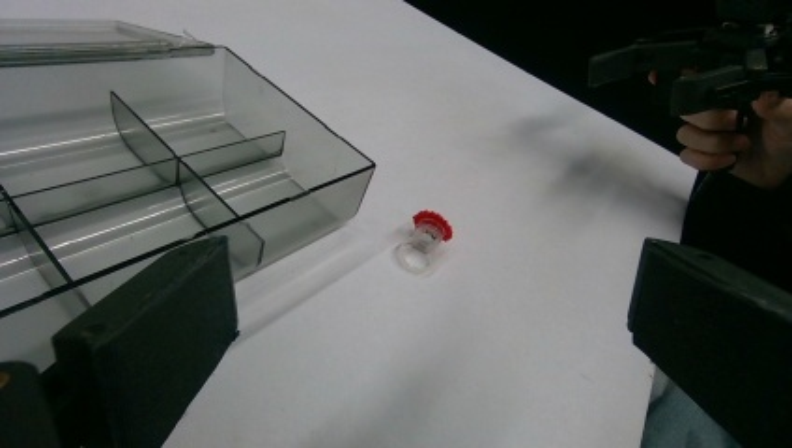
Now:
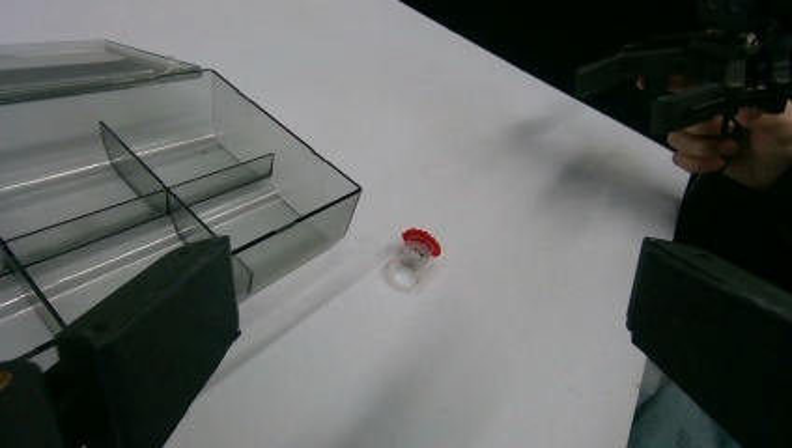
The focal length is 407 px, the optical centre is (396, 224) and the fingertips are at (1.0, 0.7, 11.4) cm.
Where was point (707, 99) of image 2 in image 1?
[729, 81]
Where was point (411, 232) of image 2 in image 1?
[423, 214]
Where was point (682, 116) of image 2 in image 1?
[704, 97]
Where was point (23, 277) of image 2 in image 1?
[31, 236]
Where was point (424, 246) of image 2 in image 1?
[435, 229]
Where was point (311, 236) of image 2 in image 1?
[320, 215]
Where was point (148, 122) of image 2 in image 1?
[158, 99]
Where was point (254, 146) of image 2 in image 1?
[265, 125]
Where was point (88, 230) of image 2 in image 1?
[96, 197]
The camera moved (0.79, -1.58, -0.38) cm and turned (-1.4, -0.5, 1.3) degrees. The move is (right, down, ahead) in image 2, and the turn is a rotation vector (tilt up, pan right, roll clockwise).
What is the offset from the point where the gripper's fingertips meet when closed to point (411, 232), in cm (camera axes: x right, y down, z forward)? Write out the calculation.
Same point in image 1: (423, 214)
Lens distortion: small
With the camera's turn undone = (423, 214) rotated by (1.4, 0.5, -1.3) degrees = (426, 203)
Shift in y = 203 - 232 = -29 px
Pixels from centre = 203 - 224 = -21 px
Depth = (focal length * move down - pixels from centre * move ahead) / shift = (407 * (-1.58) - (-21) * (-0.38)) / (-29) = (-643.06 - 7.98) / (-29) = -651.04 / (-29) = 22.4 cm
Right of the camera = (x - centre x) * depth / focal length = (411 - 396) * 22.4 / 407 = 0.8 cm
Down from the camera = (y - centre y) * depth / focal length = (232 - 224) * 22.4 / 407 = 0.4 cm
Offset = (right, down, depth) - fingertips = (0.8, 0.4, 22.4) - (1.0, 0.7, 11.4) = (-0.2, -0.3, 11.0) cm
Between the fingers? no
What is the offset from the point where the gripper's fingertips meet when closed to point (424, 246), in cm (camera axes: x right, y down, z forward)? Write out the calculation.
Same point in image 1: (435, 229)
Lens distortion: small
With the camera's turn undone = (435, 229) rotated by (1.4, 0.5, -1.3) degrees = (439, 218)
Shift in y = 218 - 246 = -28 px
Pixels from centre = 218 - 224 = -6 px
Depth = (focal length * move down - pixels from centre * move ahead) / shift = (407 * (-1.58) - (-6) * (-0.38)) / (-28) = (-643.06 - 2.28) / (-28) = -645.34 / (-28) = 23.0 cm
Right of the camera = (x - centre x) * depth / focal length = (424 - 396) * 23.0 / 407 = 1.6 cm
Down from the camera = (y - centre y) * depth / focal length = (246 - 224) * 23.0 / 407 = 1.2 cm
Offset = (right, down, depth) - fingertips = (1.6, 1.2, 23.0) - (1.0, 0.7, 11.4) = (0.6, 0.5, 11.6) cm
Between the fingers? no
